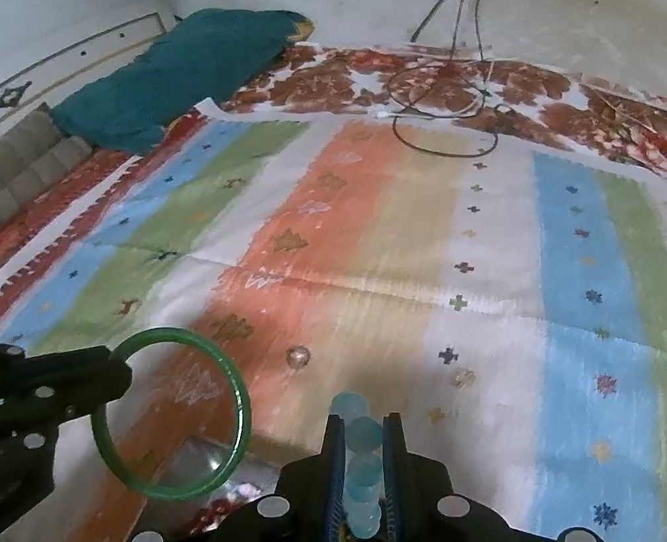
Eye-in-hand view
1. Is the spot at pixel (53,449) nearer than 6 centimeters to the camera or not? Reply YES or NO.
NO
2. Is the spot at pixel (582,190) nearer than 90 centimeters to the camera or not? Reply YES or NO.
YES
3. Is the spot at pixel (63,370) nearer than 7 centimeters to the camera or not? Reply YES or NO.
NO
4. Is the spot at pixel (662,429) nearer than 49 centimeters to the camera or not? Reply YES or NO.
YES
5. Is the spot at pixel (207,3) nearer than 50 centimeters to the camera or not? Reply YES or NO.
NO
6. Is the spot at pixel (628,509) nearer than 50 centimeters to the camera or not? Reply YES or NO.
YES
